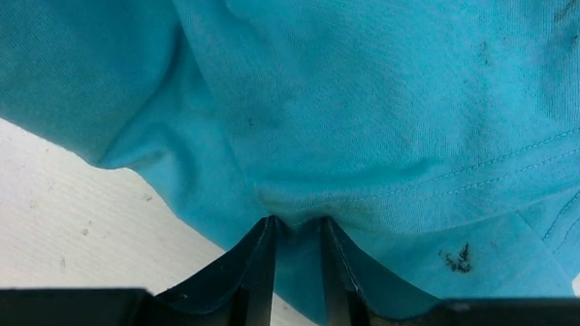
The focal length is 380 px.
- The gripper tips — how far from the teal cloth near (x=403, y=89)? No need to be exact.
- It measures 0.06 m.
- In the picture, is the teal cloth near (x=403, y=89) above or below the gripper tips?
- The teal cloth near (x=403, y=89) appears above the gripper tips in the picture.
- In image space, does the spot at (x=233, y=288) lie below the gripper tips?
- Yes.
